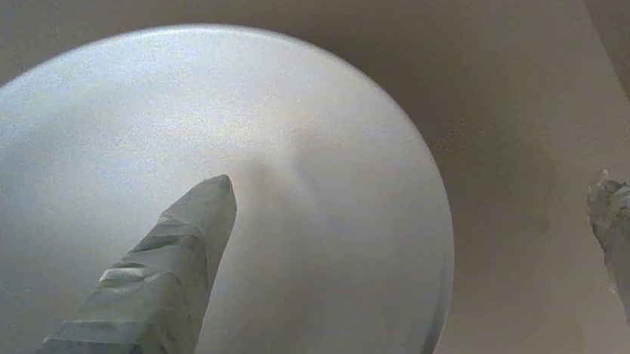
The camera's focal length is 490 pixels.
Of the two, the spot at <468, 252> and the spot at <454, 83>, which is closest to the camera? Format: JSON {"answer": "spot at <468, 252>"}
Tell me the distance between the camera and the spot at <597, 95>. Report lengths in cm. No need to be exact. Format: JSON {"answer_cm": 20}
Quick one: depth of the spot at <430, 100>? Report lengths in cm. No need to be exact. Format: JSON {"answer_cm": 20}
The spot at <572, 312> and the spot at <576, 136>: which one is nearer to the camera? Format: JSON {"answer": "spot at <572, 312>"}
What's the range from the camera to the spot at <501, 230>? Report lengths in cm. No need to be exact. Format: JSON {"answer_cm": 17}
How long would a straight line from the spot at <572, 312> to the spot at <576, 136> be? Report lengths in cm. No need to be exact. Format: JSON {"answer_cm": 8}
